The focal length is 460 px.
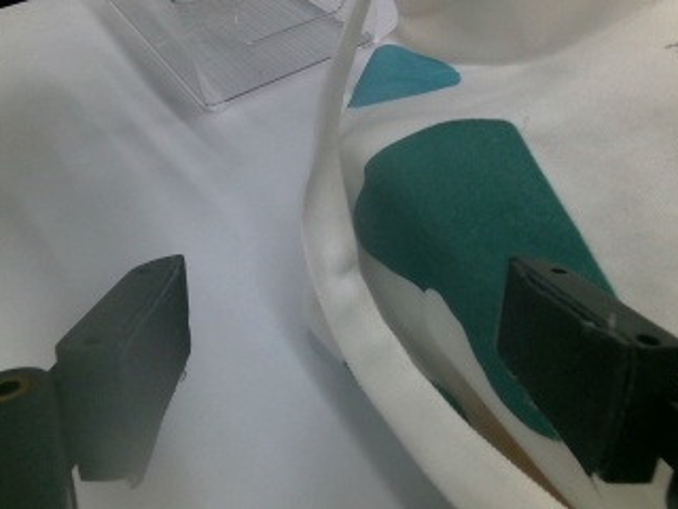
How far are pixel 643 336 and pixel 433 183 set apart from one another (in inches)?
3.73

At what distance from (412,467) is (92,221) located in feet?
0.71

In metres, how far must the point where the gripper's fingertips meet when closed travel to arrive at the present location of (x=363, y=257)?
0.09

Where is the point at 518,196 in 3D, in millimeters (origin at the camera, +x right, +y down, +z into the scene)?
(53, -17, 141)

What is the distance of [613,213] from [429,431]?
0.289 feet

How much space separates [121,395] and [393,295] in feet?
0.46

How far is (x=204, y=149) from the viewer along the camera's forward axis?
29.4cm

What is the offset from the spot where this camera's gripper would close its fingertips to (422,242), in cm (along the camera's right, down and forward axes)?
(2.9, -1.0, 5.1)

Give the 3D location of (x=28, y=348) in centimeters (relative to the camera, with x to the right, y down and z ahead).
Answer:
(-15.0, 4.6, 21.0)

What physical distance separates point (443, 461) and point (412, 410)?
0.060 feet

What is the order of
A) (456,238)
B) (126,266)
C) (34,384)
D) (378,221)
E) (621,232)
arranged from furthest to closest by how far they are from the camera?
1. (126,266)
2. (378,221)
3. (456,238)
4. (621,232)
5. (34,384)

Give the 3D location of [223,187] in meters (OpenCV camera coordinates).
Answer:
(-0.070, -0.040, 0.273)

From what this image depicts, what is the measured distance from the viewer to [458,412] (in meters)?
0.18

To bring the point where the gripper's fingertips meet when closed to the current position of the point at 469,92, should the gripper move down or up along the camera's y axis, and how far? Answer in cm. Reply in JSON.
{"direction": "up", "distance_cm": 7.2}

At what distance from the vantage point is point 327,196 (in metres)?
0.18

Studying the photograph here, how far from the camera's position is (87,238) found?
0.25 metres

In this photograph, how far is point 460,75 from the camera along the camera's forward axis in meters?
0.21

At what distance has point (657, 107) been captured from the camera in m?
0.14

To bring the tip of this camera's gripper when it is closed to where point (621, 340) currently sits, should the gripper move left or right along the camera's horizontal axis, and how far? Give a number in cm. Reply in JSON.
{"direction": "right", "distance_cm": 4.0}

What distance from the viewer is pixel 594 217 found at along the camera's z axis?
0.13 meters

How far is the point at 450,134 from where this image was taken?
0.16 metres

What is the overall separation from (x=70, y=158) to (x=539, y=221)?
289 millimetres

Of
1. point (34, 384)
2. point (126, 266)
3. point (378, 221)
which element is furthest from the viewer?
point (126, 266)

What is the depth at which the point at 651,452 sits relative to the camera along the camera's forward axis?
2.77 inches

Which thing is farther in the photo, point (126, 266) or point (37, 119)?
point (37, 119)

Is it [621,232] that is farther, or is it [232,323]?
[232,323]

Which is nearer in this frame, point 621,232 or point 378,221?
point 621,232
